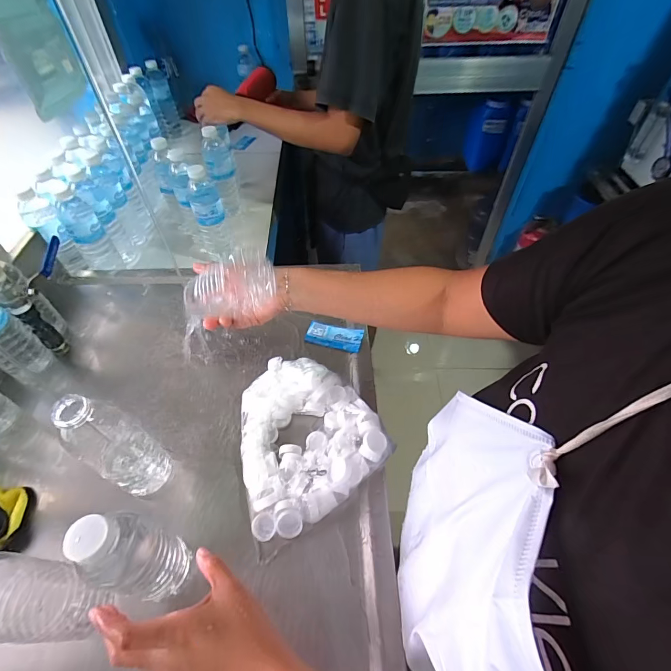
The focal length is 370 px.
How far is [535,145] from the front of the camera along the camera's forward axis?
142.9 cm

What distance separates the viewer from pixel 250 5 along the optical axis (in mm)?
1076

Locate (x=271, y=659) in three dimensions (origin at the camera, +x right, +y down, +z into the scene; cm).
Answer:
(-5.2, 26.4, 29.8)

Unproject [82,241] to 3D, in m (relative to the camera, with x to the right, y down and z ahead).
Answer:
(-0.479, -0.178, 0.693)

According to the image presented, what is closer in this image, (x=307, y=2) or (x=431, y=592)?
(x=431, y=592)

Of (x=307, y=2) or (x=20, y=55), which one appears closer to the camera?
(x=20, y=55)

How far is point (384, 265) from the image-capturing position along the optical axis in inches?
88.37

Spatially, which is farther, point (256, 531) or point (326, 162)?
point (326, 162)

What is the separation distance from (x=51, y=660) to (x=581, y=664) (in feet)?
1.735

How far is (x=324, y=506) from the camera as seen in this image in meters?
0.456

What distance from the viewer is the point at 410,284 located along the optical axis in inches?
18.27

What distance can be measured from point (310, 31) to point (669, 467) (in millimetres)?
2247

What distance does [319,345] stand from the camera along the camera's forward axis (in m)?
0.642

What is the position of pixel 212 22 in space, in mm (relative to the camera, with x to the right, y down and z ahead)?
(-373, -950, 1110)

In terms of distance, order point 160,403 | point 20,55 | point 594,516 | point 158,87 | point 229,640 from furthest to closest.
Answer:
point 158,87
point 20,55
point 160,403
point 229,640
point 594,516

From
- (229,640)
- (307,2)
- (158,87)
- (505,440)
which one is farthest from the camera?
(307,2)

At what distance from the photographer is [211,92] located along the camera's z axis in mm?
810

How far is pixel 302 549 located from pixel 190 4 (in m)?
1.430

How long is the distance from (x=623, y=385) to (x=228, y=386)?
1.681 ft

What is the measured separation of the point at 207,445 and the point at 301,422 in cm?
14.0

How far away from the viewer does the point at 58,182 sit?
2.399 ft

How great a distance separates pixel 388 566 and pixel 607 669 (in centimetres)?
30.2

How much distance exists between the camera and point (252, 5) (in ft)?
3.537
